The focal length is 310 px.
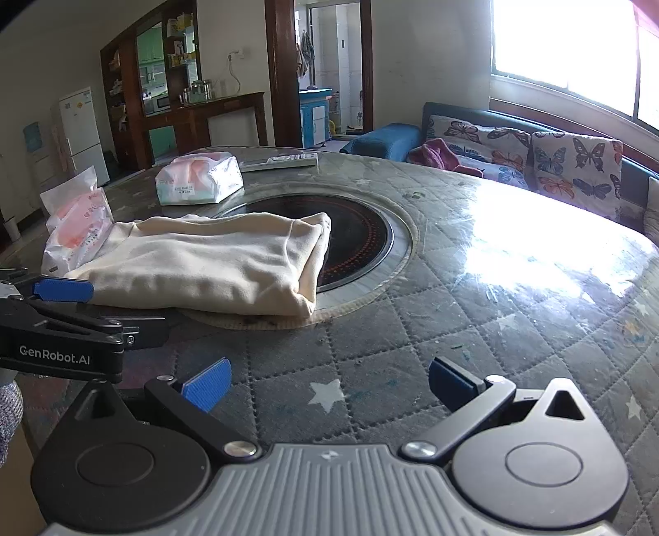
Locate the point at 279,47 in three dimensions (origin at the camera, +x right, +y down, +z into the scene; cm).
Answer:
(-38.2, -182.3, 178.9)

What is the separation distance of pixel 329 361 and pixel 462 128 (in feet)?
5.59

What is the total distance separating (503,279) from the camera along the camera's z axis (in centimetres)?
25.6

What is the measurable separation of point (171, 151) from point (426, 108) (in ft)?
11.47

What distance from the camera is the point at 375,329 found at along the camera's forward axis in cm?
22.1

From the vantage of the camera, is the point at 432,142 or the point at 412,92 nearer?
the point at 432,142

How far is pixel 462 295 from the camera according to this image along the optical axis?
24.4cm

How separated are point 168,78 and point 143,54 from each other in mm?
1293

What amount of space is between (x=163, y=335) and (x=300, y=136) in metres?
2.66

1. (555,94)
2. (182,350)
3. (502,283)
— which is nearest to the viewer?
(182,350)

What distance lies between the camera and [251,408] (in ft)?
0.57

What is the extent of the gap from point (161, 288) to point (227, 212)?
20.1cm

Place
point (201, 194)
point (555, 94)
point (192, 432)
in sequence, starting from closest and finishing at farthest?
1. point (192, 432)
2. point (201, 194)
3. point (555, 94)

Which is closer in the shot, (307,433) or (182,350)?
(307,433)

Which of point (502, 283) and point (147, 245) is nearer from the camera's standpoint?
point (502, 283)

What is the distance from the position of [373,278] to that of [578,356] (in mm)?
194

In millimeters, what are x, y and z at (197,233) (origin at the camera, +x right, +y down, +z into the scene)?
(-153, -62, 329)

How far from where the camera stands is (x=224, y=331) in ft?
0.74

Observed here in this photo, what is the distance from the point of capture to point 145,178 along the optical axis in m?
0.61

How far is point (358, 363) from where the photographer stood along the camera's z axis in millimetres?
198

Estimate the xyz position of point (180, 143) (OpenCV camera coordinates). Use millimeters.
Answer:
(-1561, -1499, 2697)

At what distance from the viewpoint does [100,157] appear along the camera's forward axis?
285.8cm

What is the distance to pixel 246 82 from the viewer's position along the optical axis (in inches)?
81.07
